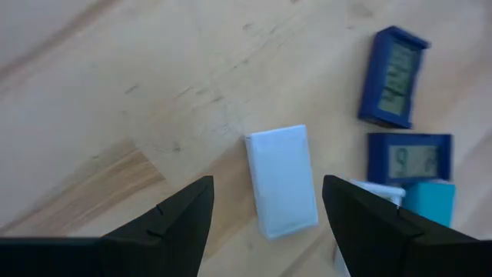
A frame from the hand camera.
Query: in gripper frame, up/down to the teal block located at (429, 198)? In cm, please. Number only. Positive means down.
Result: +4.3
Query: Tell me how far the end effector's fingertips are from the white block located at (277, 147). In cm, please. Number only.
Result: 3.6
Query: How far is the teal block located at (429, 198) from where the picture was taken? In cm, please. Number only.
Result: 17.4
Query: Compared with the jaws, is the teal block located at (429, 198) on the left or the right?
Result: right
